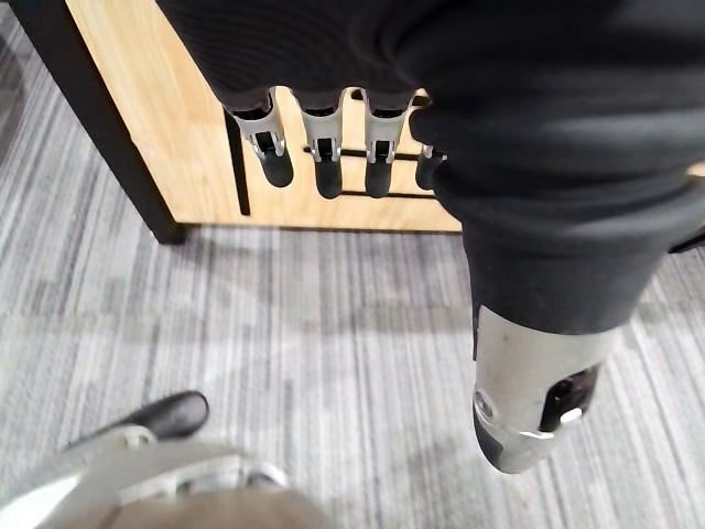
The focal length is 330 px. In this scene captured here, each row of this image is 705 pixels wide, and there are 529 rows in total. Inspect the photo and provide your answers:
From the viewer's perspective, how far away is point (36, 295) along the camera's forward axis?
0.540 meters

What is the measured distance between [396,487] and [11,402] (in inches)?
23.26

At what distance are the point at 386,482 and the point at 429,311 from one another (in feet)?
1.010

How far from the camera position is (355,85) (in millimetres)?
83

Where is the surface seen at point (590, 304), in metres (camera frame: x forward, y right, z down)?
(0.068, 0.047, 0.006)

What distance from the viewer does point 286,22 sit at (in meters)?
0.064

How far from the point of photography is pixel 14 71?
2.272ft

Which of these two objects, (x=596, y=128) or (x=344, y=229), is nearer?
(x=596, y=128)

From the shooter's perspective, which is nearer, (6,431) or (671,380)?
(6,431)

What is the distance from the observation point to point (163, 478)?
14.9 centimetres

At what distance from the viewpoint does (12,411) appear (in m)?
0.475

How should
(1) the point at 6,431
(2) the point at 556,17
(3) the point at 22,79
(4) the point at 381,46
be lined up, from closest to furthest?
(2) the point at 556,17 → (4) the point at 381,46 → (1) the point at 6,431 → (3) the point at 22,79

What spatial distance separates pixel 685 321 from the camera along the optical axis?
0.779 metres

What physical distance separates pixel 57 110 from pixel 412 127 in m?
0.922

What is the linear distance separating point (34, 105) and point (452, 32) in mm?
968

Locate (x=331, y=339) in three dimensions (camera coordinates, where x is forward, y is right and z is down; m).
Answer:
(0.609, -0.056, 0.120)

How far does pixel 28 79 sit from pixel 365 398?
953 mm

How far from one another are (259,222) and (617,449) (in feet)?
2.591

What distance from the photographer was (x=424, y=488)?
54.6 cm

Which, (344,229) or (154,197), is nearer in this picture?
(154,197)

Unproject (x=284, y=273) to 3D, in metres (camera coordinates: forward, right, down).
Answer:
(0.638, -0.147, -0.001)

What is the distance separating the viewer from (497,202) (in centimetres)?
6.2

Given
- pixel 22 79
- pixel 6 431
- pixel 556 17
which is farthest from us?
pixel 22 79
